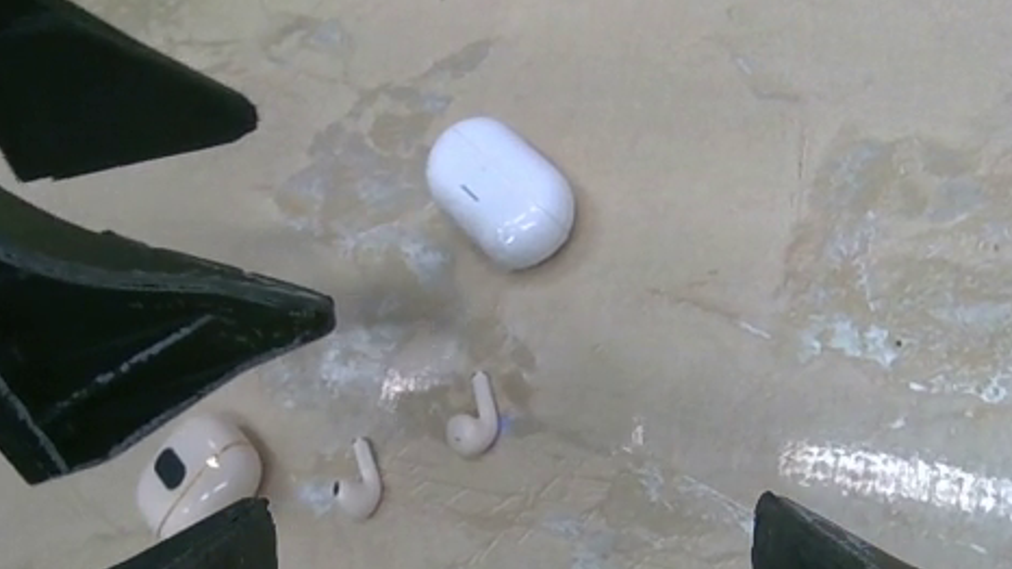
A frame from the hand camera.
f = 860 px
Side to side, the width of the white charging case @ [509, 198] is about 0.039 m.
